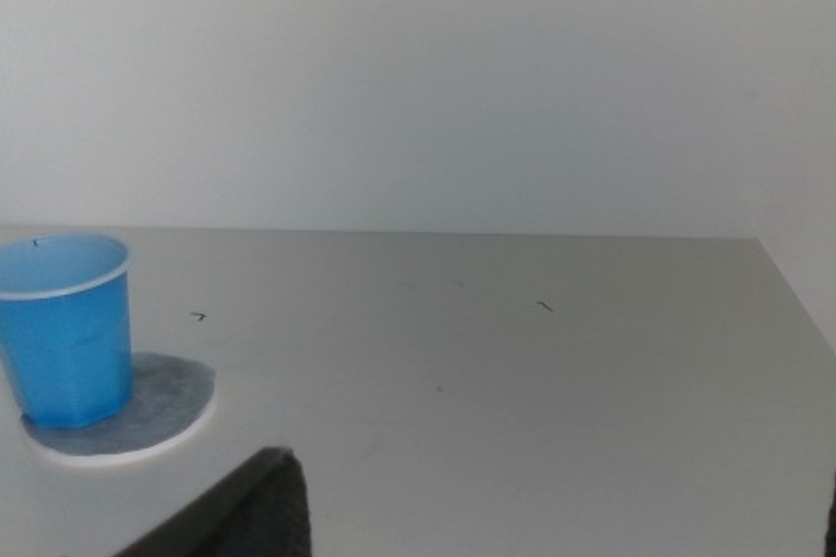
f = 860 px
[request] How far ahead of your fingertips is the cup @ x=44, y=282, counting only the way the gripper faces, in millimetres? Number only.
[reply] 276
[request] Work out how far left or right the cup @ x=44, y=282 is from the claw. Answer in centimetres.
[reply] left 23.4
